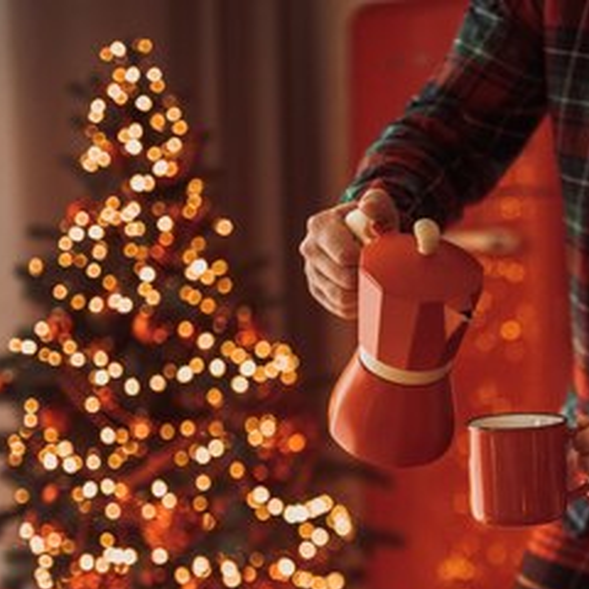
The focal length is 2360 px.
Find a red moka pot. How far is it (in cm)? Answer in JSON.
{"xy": [406, 349], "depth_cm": 171.4}
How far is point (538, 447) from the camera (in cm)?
170.9
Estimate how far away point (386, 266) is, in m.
1.69
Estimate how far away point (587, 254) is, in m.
2.34
